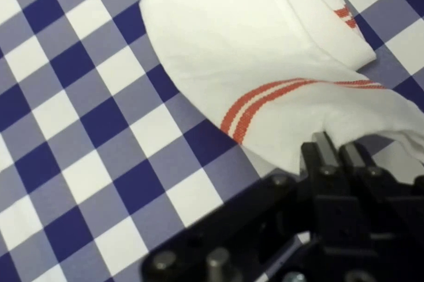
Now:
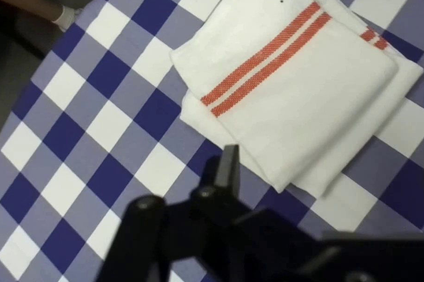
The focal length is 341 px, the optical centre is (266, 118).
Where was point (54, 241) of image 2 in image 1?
[4, 103]
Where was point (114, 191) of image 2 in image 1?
[74, 76]
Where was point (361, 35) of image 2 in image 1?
[336, 11]
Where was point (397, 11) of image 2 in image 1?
[375, 1]
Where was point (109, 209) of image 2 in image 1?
[64, 90]
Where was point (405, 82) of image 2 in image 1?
[357, 60]
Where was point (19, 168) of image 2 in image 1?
out of view
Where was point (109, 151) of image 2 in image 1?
[81, 39]
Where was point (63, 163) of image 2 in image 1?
[35, 36]
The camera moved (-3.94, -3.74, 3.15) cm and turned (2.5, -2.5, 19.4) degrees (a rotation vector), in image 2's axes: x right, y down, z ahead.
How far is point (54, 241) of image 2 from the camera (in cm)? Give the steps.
In image 1: (4, 103)
Lens distortion: small
With the camera's turn undone = (4, 103) rotated by (-2.5, 2.5, -19.4) degrees = (38, 201)
Disparity in y = 201 − 241 = -40 px
Pixels from centre = 201 − 118 = 83 px
Depth = (focal length × move down − pixels from centre × move ahead) ÷ disparity = (341 × (-3.74) − 83 × 3.15) ÷ (-40) = (-1275.34 − 261.45) ÷ (-40) = -1536.79 ÷ (-40) = 38.4 cm
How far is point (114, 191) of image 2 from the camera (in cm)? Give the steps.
In image 1: (74, 76)
Lens distortion: small
With the camera's turn undone = (74, 76) rotated by (-2.5, 2.5, -19.4) degrees = (92, 154)
Disparity in y = 154 − 191 = -37 px
Pixels from centre = 154 − 118 = 36 px
Depth = (focal length × move down − pixels from centre × move ahead) ÷ disparity = (341 × (-3.74) − 36 × 3.15) ÷ (-37) = (-1275.34 − 113.4) ÷ (-37) = -1388.74 ÷ (-37) = 37.5 cm
